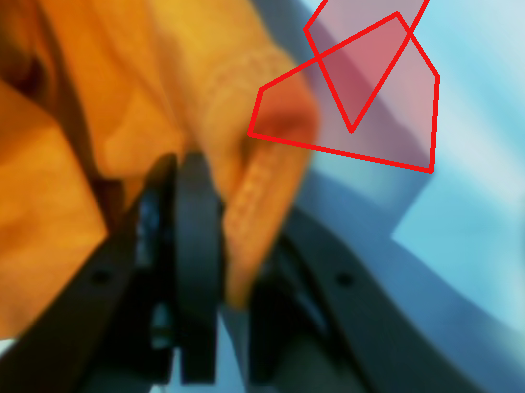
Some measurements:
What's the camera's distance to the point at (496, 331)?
Roughly 0.104 m.
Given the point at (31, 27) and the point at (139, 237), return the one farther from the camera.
The point at (31, 27), it's more distant.
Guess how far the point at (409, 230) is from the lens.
Its depth is about 0.107 m.
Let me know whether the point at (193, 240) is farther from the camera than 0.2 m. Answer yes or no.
No.
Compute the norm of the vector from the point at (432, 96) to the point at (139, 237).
Roughly 0.060 m in a straight line.
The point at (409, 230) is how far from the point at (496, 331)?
The distance is about 0.026 m.
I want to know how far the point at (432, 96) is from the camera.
0.102 m, roughly.
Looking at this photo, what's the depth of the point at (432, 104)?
0.102 m.
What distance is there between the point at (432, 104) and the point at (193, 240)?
roughly 0.052 m
